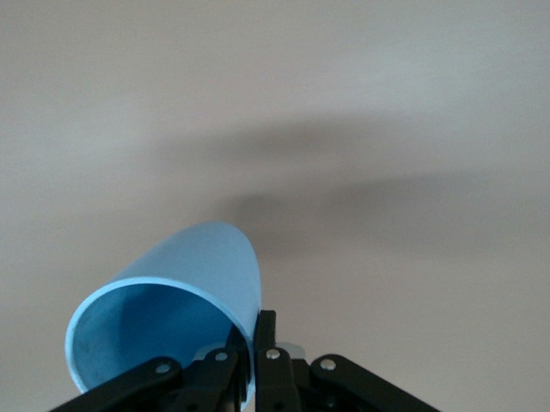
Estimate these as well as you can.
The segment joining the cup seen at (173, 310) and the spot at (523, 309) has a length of 31.2 centimetres.
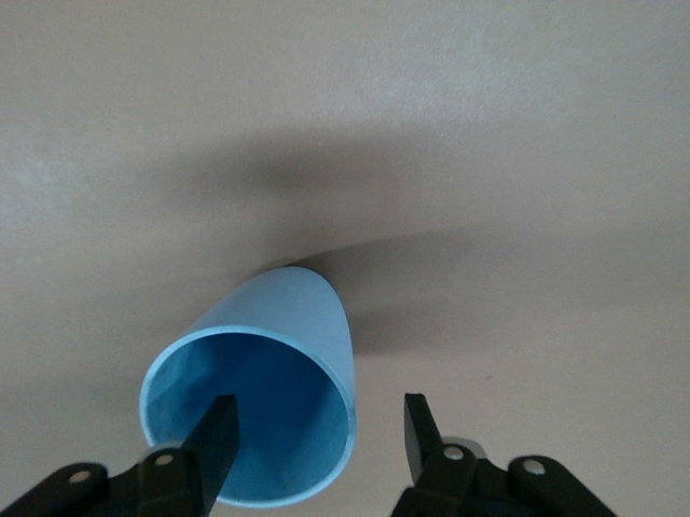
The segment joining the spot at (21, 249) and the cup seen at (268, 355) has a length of 16.5 centimetres.
